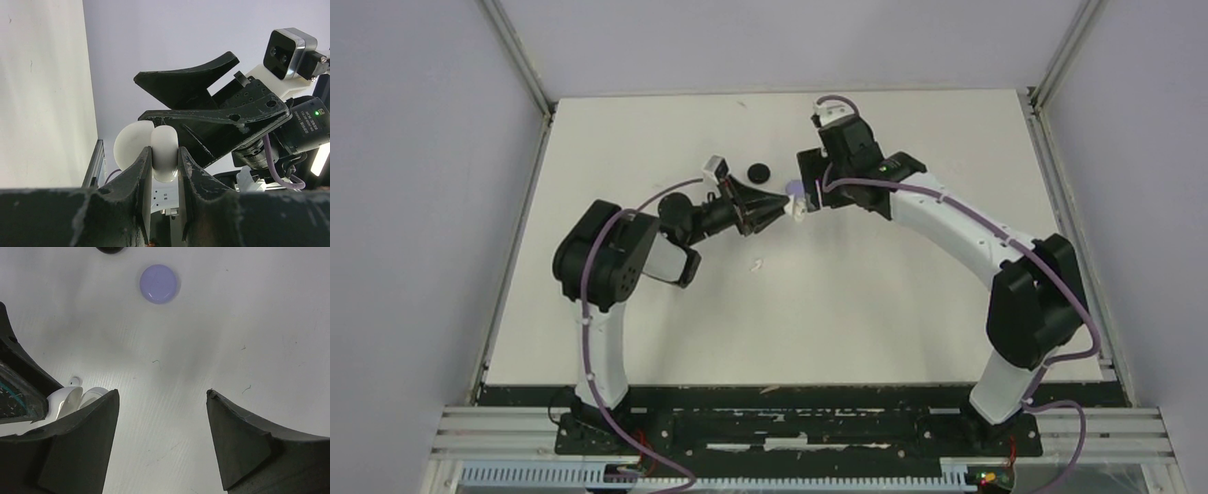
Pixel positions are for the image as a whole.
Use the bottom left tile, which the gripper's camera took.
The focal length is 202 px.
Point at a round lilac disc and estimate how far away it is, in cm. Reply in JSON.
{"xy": [159, 283], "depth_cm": 25.5}
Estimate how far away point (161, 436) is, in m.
0.30
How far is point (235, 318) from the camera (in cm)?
27.5
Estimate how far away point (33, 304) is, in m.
0.29
